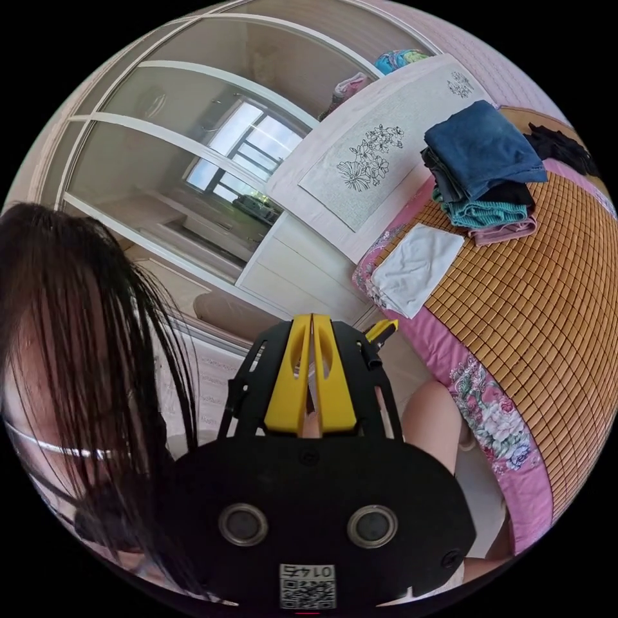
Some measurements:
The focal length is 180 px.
Camera-wise, the point at 272,356 or the point at 273,416, which is closer?

the point at 273,416

Camera-wise, the point at 249,452 or the point at 266,405, which is closer?

the point at 249,452

What distance separates the point at 312,446 from the camera, in inches?

1.8 inches

